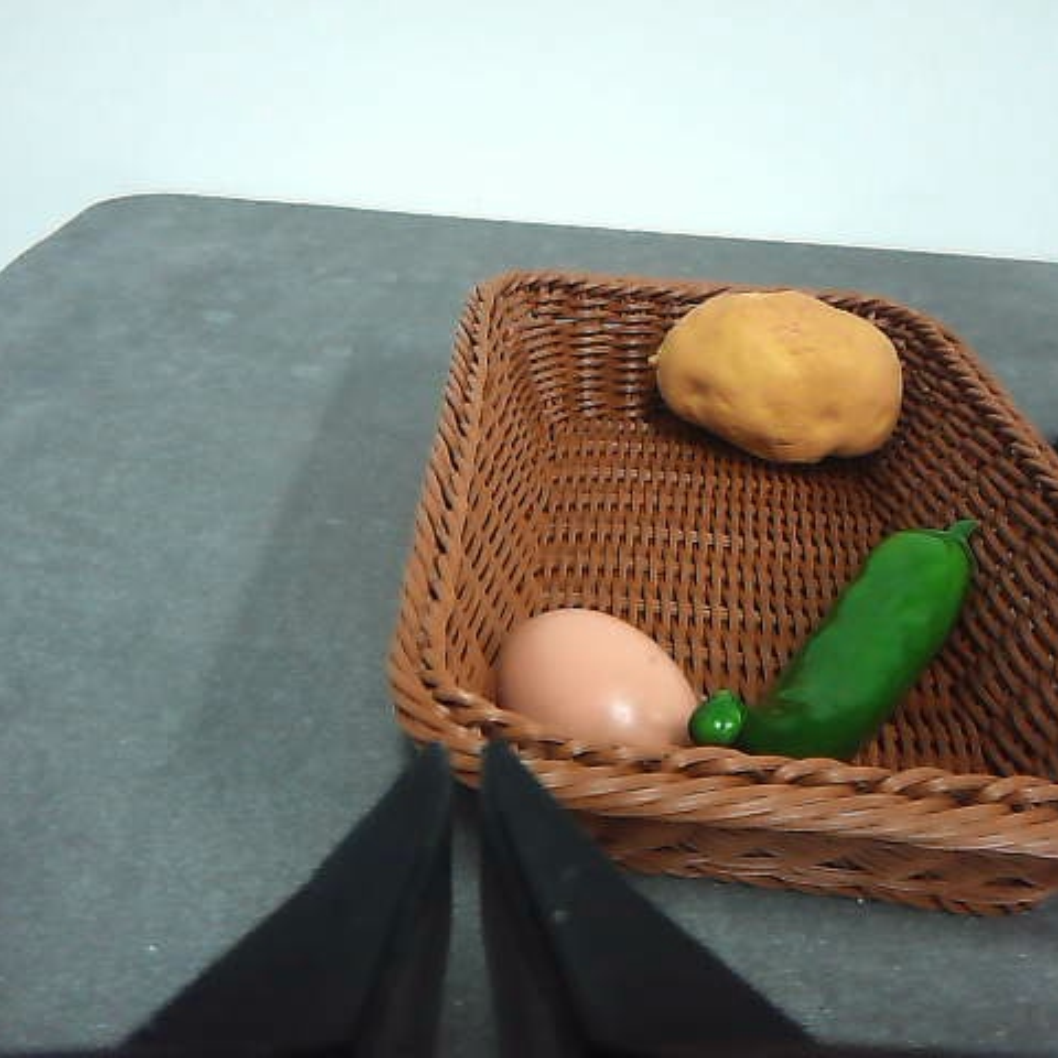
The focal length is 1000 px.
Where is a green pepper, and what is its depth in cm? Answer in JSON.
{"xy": [854, 651], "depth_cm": 26.8}
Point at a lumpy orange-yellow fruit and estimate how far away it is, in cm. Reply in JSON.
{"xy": [779, 375], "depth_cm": 37.2}
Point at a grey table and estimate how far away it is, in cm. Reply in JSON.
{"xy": [76, 571], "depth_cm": 34.1}
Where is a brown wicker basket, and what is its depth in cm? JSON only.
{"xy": [505, 477], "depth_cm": 33.5}
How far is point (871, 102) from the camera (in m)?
0.660
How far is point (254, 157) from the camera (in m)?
0.697
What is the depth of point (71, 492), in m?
0.382
